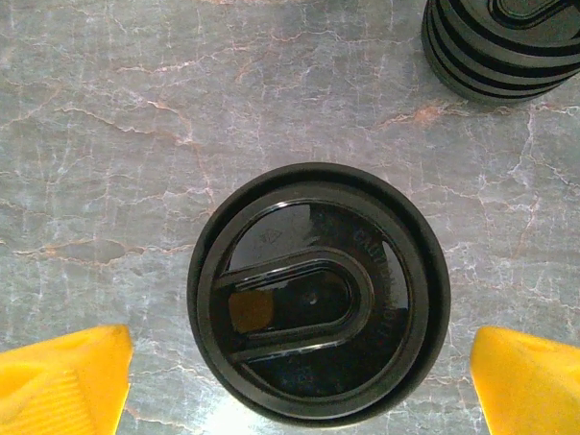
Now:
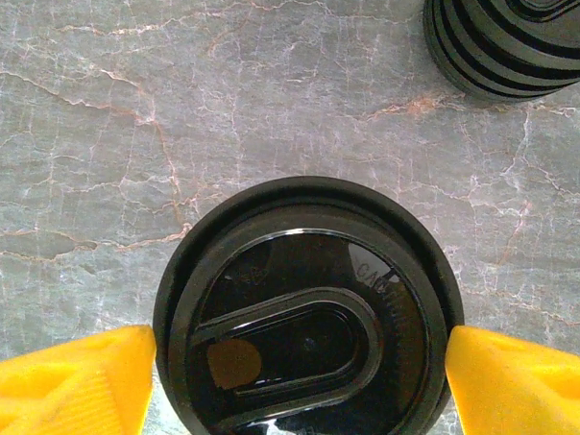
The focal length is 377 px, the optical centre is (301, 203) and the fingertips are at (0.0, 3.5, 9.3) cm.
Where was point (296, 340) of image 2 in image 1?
[301, 294]
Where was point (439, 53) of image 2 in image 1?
[437, 65]
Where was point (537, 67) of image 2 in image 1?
[526, 68]
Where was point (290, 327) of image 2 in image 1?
[295, 282]
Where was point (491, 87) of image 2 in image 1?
[487, 91]
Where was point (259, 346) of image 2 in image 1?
[271, 297]
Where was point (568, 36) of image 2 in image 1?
[553, 38]
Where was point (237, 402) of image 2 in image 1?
[250, 343]
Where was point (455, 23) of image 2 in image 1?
[445, 36]
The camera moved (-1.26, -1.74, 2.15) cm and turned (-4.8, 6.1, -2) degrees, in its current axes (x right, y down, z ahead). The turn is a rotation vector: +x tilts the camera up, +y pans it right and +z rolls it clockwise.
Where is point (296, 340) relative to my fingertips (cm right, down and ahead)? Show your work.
Match in image 1: (301, 294)
Lens distortion: small
Without the rotation = (301, 294) rotated by (4.8, -6.1, 2) degrees = (258, 261)
Parallax in y = 261 - 340 = -79 px
Pixels from centre = 261 - 203 = 58 px
Depth = (focal length * move down - pixels from centre * move ahead) / parallax = (377 * (-1.74) - 58 * 2.15) / (-79) = (-655.98 - 124.7) / (-79) = -780.68 / (-79) = 9.9 cm
Right of the camera = (x - centre x) * depth / focal length = (296 - 301) * 9.9 / 377 = -0.1 cm
Down from the camera = (y - centre y) * depth / focal length = (340 - 203) * 9.9 / 377 = 3.6 cm
Offset = (right, down, depth) - fingertips = (-0.1, 3.6, 9.9) - (0.0, 3.5, 9.3) = (-0.1, 0.1, 0.6) cm
Between the fingers? yes
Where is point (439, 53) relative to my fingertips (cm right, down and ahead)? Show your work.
Match in image 1: (437, 65)
Lens distortion: small
Without the rotation = (437, 65) rotated by (4.8, -6.1, 2) degrees = (402, 37)
Parallax in x = 402 - 439 = -37 px
Pixels from centre = 402 - 301 = 101 px
Depth = (focal length * move right - pixels from centre * move ahead) / parallax = (377 * (-1.26) - 101 * 2.15) / (-37) = (-475.02 - 217.15) / (-37) = -692.17 / (-37) = 18.7 cm
Right of the camera = (x - centre x) * depth / focal length = (439 - 301) * 18.7 / 377 = 6.8 cm
Down from the camera = (y - centre y) * depth / focal length = (53 - 203) * 18.7 / 377 = -7.4 cm
Offset = (right, down, depth) - fingertips = (6.8, -7.4, 18.7) - (0.0, 3.5, 9.3) = (6.8, -10.9, 9.4) cm
Between the fingers? no
